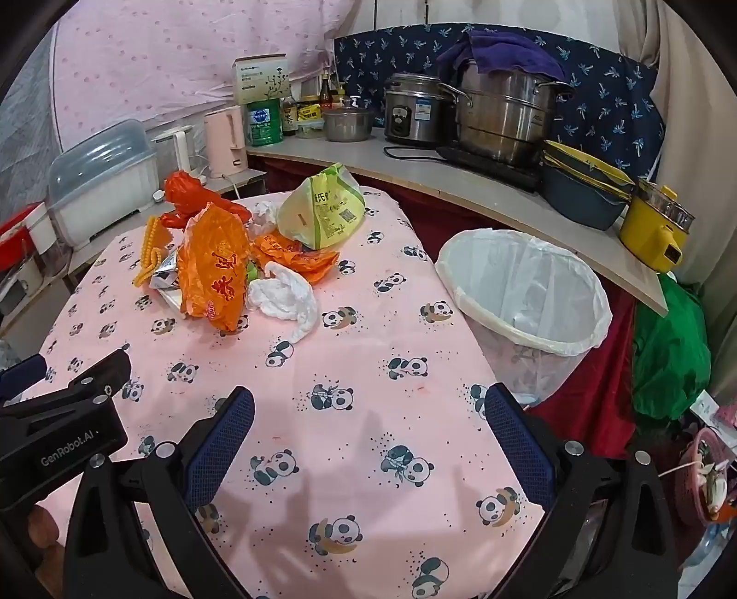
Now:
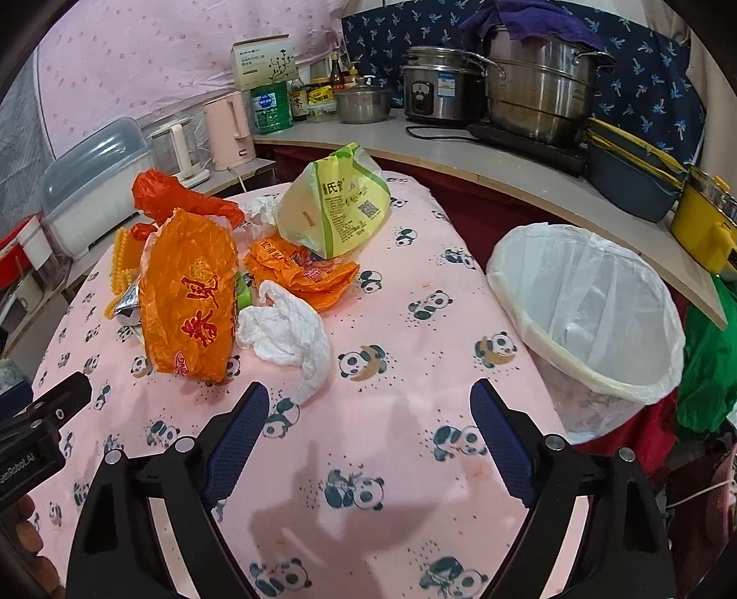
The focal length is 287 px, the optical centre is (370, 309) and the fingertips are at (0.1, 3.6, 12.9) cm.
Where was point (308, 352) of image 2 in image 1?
[302, 306]
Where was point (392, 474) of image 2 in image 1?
[358, 387]
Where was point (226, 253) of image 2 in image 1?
[242, 239]
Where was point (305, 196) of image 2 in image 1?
[301, 202]
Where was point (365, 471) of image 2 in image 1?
[339, 385]
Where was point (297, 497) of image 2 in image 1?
[290, 404]
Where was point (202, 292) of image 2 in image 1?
[225, 264]
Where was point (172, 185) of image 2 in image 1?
[198, 185]
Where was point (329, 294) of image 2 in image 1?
[315, 273]
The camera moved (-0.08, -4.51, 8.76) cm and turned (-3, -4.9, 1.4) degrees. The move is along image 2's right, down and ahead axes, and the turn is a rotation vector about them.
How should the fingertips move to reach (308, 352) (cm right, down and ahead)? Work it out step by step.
Same point in image 1: (302, 306)
Lens distortion: small
With the camera's turn undone = (302, 306) rotated by (3, 4.9, -1.4) degrees = (327, 292)
Shift in y = 292 − 352 = -60 px
Pixels from centre = 292 − 309 = -17 px
Depth = (focal length × move down − pixels from centre × move ahead) ÷ shift = (287 × (-4.51) − (-17) × 8.76) ÷ (-60) = (-1294.37 − (-148.92)) ÷ (-60) = -1145.45 ÷ (-60) = 19.1 cm
Right of the camera = (x − centre x) × depth ÷ focal length = (308 − 370) × 19.1 ÷ 287 = -4.1 cm
Down from the camera = (y − centre y) × depth ÷ focal length = (352 − 309) × 19.1 ÷ 287 = 2.9 cm
From the fingertips = (right, down, depth) − fingertips = (-4.1, 2.9, 19.1) − (0.1, 3.6, 12.9) = (-4.2, -0.7, 6.2) cm
Between the fingers? no
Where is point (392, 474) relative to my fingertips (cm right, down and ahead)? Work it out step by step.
Same point in image 1: (358, 387)
Lens distortion: too large to triangulate
Depth by eye ≈ 14.9 cm
Right of the camera ≈ 1.3 cm
Down from the camera ≈ 9.7 cm
From the fingertips = (right, down, depth) − fingertips = (1.3, 9.7, 14.9) − (0.1, 3.6, 12.9) = (1.2, 6.1, 2.0) cm
Between the fingers? no
